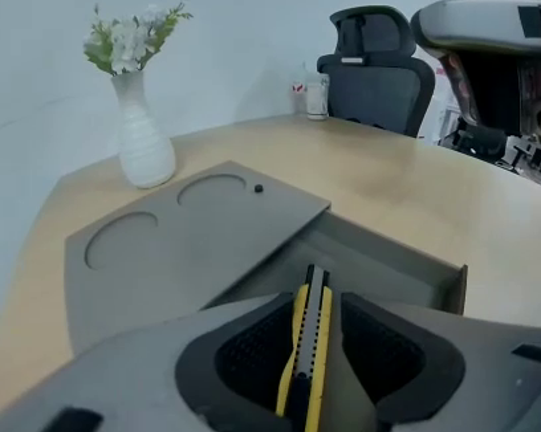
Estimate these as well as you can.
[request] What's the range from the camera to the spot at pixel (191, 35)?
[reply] 501 millimetres
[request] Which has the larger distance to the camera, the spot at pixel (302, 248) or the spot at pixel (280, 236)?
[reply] The spot at pixel (302, 248)
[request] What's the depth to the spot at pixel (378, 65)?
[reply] 447 millimetres
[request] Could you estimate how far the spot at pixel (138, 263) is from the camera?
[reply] 158 millimetres
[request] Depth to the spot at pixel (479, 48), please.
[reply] 48 millimetres
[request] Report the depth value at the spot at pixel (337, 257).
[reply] 189 millimetres
